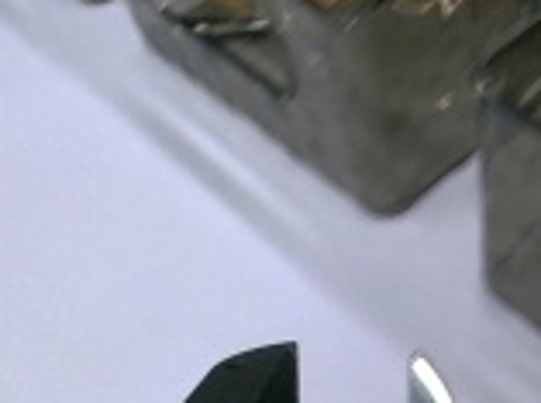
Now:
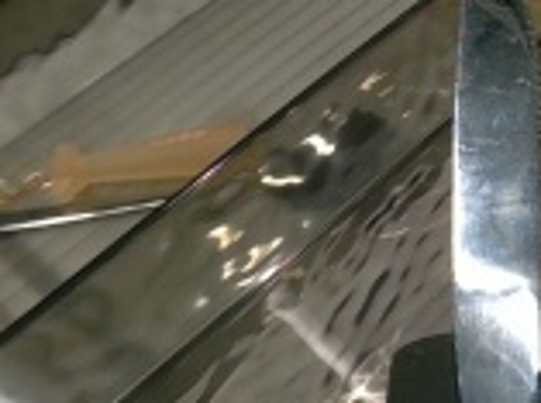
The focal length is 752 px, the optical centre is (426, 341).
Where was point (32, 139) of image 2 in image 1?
out of view
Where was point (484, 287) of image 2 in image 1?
out of view
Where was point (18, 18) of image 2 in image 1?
out of view
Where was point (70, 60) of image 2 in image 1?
out of view
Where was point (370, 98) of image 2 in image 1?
out of view
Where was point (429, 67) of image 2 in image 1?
out of view
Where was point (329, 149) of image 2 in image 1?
out of view
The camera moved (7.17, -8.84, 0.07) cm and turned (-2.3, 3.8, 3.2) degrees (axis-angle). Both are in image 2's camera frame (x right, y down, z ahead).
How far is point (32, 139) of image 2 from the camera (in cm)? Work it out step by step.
Same point in image 1: out of view, so can't triangulate
Depth ≈ 31.2 cm
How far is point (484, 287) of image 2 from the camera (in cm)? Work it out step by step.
Same point in image 1: out of view, so can't triangulate
Depth ≈ 9.7 cm
